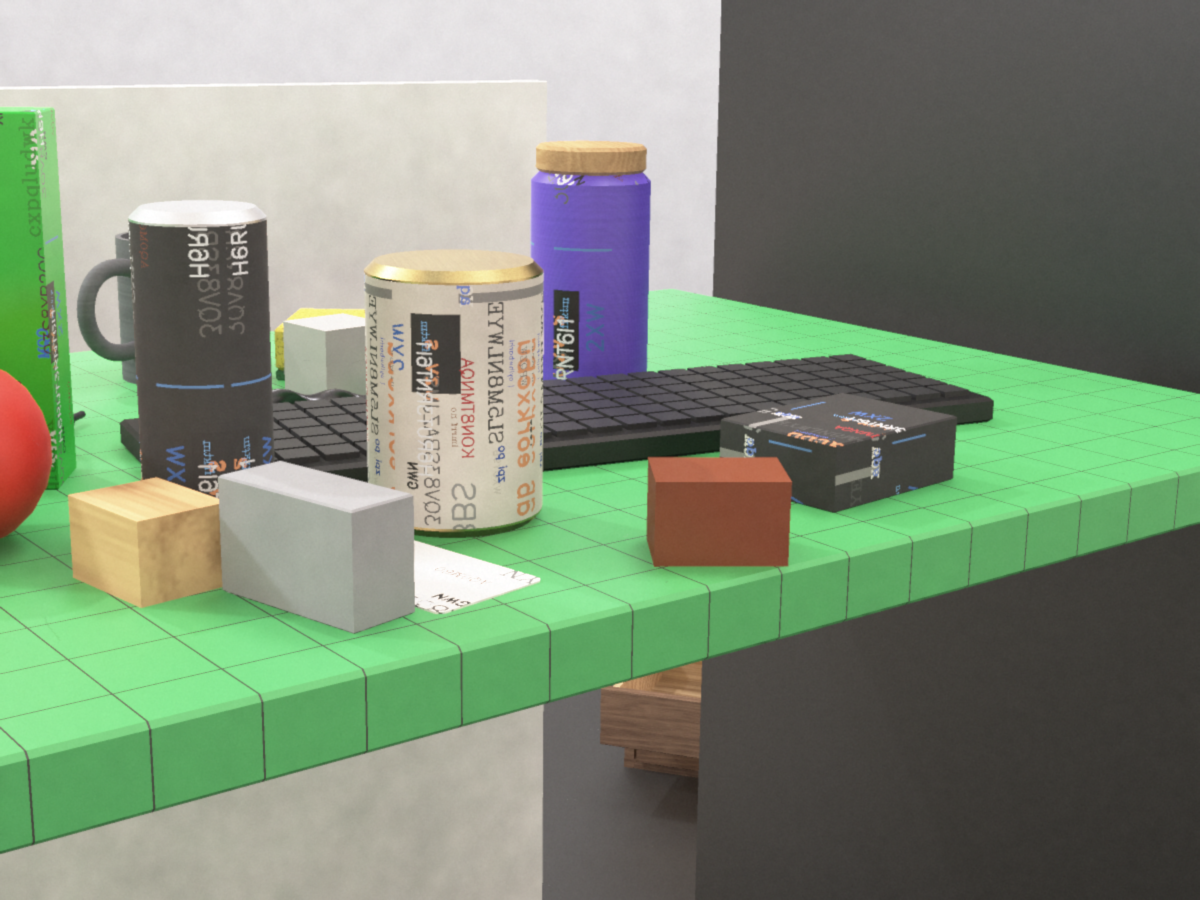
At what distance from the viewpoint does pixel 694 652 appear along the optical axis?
25.96 inches

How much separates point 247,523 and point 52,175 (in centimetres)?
23.4

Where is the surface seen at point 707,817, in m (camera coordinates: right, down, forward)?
(0.094, 0.322, 1.523)

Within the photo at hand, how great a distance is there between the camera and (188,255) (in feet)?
2.171

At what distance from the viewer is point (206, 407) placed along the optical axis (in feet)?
2.220

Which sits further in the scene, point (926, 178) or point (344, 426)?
point (926, 178)

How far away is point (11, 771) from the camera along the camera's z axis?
0.500m

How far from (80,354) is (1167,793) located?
750 mm

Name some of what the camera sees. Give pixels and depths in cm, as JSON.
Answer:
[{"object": "jar", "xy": [592, 256], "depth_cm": 96.3}]

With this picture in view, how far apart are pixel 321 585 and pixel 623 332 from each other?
40.4 cm

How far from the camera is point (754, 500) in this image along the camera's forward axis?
67.6cm

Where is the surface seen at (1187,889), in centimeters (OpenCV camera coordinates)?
(38.2, 28.6, 113.1)

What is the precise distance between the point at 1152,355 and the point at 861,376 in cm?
24.4

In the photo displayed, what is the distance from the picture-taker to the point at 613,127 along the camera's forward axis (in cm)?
363.1

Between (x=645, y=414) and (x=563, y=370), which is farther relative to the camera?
(x=563, y=370)

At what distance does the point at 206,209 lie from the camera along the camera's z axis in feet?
2.208

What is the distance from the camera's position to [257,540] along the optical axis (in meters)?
0.626

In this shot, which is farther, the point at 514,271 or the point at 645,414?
the point at 645,414
